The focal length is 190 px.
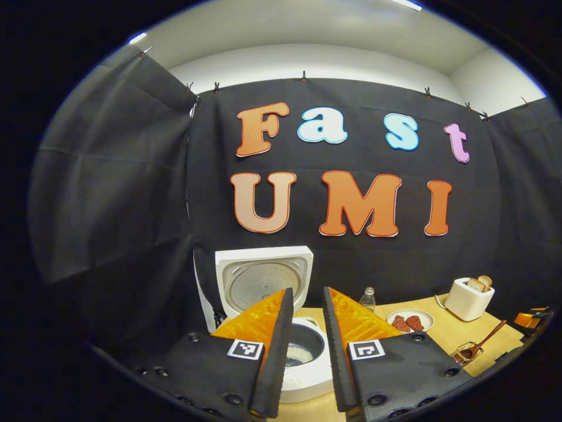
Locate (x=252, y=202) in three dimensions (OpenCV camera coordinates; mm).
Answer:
(-130, -44, 848)

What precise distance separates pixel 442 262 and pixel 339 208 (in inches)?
23.98

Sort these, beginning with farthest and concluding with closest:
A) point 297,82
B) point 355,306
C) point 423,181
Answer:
point 297,82, point 423,181, point 355,306

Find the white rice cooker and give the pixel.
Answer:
[305, 384]

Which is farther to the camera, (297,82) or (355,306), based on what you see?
(297,82)

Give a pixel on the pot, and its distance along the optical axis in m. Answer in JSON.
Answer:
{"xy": [299, 353], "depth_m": 0.413}

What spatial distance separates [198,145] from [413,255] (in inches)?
49.39

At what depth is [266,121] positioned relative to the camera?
81.8cm

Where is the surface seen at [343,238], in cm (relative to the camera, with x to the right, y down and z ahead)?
(26.0, 13.3, 74.4)

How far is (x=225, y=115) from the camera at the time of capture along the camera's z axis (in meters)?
0.860

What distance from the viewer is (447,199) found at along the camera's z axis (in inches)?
22.52

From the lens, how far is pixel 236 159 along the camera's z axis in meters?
0.860

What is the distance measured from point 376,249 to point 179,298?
0.993 meters

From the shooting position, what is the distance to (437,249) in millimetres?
624

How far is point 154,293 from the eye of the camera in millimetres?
605

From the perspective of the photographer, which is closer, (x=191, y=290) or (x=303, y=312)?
(x=303, y=312)

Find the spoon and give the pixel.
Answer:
(491,334)

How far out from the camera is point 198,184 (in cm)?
92.2

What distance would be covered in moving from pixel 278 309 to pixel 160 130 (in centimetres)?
98.1

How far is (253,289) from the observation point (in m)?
0.433
